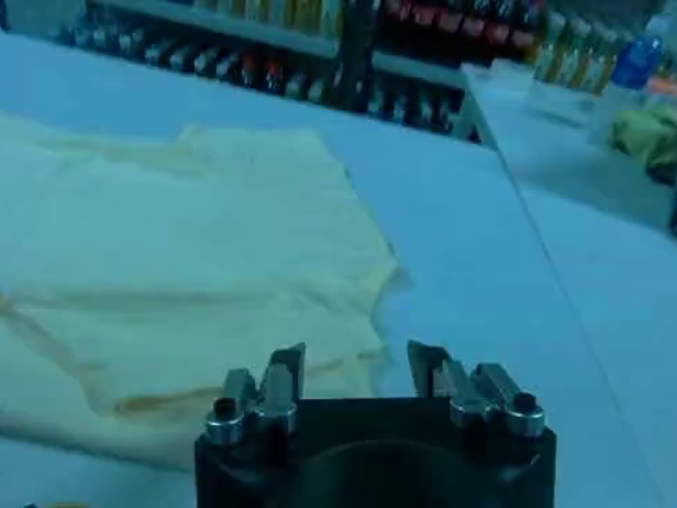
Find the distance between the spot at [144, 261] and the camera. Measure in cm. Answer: approximately 33.0 cm
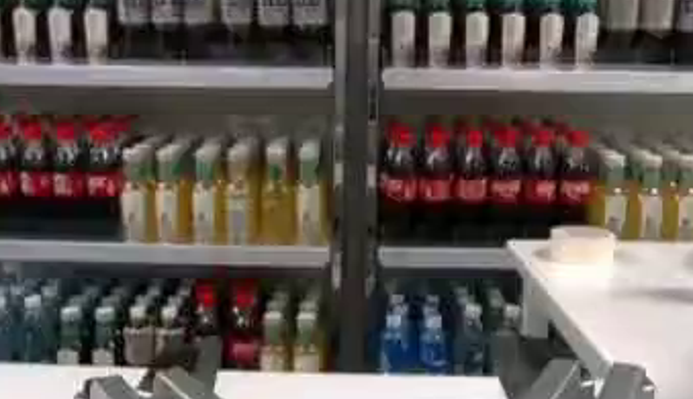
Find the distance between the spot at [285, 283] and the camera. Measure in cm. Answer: approximately 157.8 cm
